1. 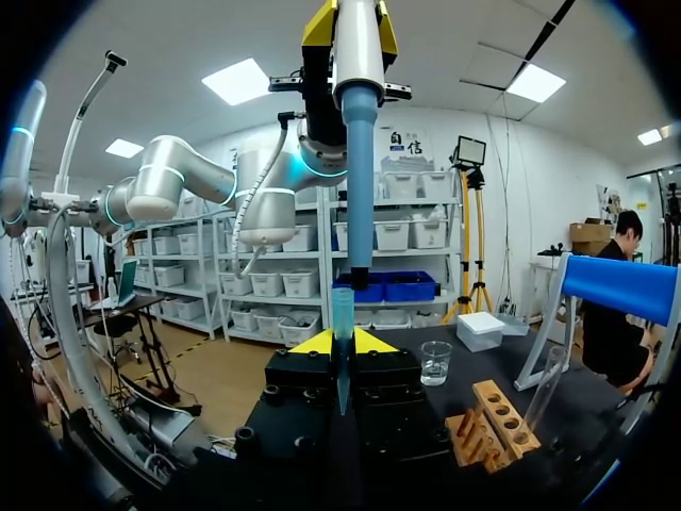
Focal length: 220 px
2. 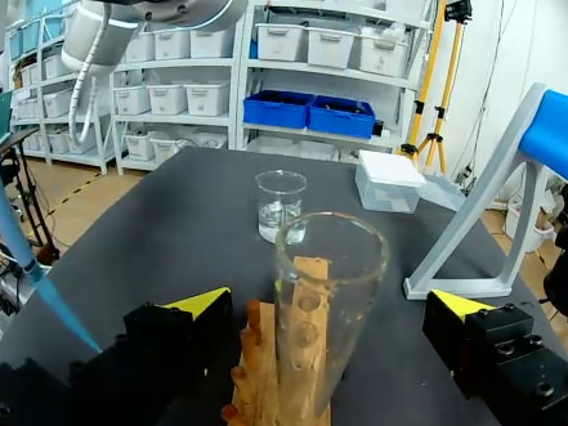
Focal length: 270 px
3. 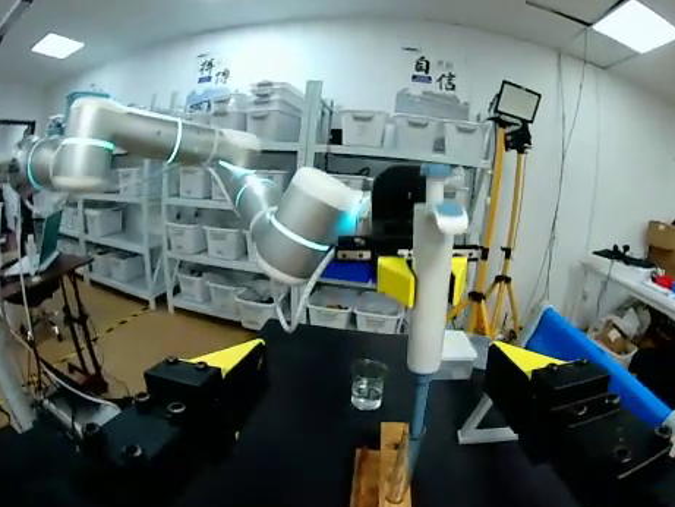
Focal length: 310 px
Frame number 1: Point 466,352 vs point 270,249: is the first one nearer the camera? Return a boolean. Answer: true
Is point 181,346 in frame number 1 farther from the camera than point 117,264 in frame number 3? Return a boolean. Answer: false
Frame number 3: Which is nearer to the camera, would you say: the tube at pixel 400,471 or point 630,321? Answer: tube at pixel 400,471
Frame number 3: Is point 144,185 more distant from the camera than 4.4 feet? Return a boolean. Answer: true
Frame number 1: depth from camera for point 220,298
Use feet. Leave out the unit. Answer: 6.8
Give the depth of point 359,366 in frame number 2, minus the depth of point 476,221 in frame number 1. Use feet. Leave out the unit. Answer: -6.4
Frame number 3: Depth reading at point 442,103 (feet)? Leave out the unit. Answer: 7.0
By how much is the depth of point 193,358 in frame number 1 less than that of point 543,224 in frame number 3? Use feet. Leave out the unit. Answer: 1.8
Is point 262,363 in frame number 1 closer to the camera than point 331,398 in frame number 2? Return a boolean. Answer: false
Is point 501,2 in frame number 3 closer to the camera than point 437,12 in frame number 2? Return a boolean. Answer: false
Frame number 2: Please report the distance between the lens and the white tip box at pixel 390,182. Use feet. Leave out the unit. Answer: 1.4
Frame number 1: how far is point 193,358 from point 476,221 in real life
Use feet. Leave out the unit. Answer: 10.7
